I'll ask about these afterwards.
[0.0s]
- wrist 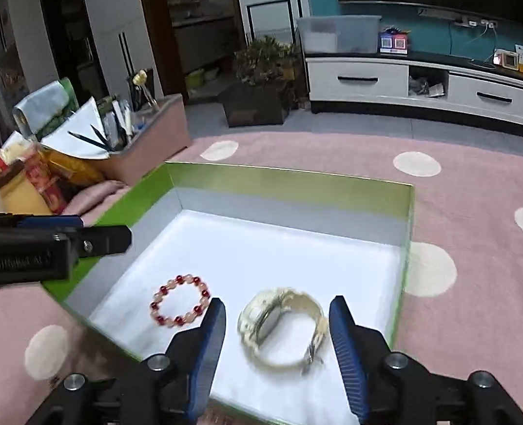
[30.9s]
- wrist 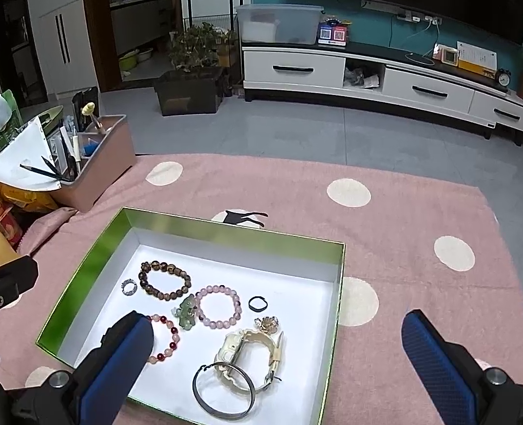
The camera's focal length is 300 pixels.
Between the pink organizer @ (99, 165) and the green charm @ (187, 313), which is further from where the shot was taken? The pink organizer.
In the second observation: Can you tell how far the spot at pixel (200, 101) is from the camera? Approx. 170.2cm.
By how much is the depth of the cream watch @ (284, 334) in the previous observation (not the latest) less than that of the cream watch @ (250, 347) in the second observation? 7.1cm.
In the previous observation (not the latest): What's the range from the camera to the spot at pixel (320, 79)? Approx. 165.0cm.
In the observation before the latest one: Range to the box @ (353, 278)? Approx. 25.3cm.
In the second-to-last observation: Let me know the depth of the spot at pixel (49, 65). Approx. 267.9cm.
